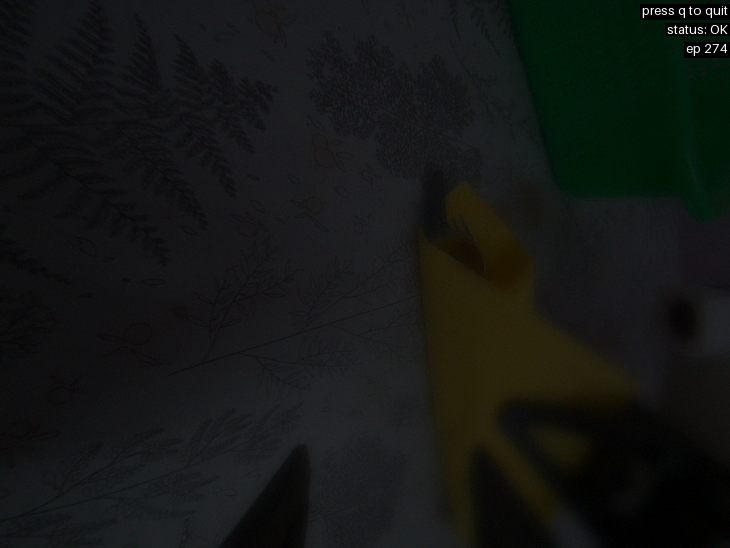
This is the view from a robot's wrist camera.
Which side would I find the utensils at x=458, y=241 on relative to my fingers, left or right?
Right
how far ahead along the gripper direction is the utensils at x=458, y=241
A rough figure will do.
About 11 centimetres
